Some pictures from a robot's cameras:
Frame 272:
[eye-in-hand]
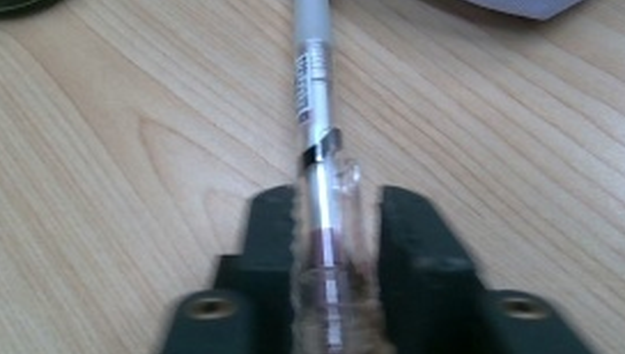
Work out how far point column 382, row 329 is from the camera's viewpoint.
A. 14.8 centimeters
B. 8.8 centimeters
B.
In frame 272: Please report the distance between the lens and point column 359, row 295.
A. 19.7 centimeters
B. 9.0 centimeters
B.
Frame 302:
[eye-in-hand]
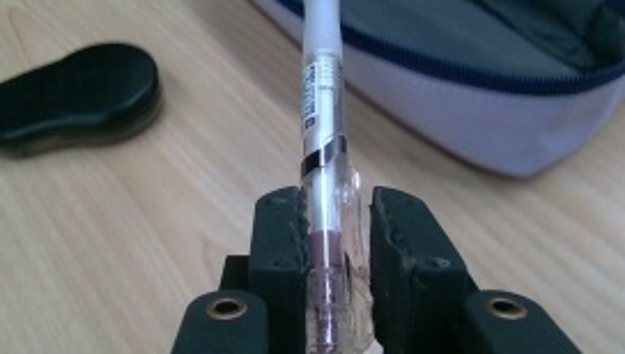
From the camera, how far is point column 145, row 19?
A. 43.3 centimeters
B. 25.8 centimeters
B.
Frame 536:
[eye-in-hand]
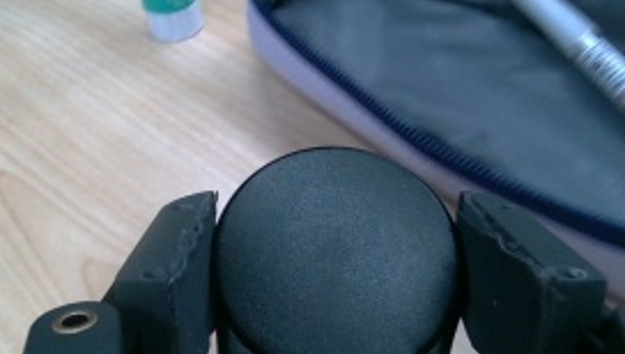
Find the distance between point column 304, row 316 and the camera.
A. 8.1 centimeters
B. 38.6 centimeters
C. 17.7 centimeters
A.
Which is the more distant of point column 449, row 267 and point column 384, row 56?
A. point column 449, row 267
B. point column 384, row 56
B.
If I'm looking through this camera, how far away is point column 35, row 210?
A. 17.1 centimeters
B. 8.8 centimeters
A.
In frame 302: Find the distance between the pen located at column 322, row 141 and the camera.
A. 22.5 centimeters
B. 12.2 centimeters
B.
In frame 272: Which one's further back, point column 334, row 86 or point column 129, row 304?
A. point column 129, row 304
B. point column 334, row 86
B.
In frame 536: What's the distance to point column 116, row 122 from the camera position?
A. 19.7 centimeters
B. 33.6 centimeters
A.
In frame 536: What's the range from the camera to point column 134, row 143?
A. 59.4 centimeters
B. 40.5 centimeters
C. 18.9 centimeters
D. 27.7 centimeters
C.
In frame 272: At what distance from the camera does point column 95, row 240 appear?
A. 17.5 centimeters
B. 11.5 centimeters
B.
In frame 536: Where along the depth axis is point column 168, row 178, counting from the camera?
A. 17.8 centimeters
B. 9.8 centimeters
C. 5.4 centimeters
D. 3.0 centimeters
A.
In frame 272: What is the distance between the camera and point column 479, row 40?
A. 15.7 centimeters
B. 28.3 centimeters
A.
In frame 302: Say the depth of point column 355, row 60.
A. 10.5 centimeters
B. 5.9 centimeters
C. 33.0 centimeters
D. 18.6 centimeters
D.
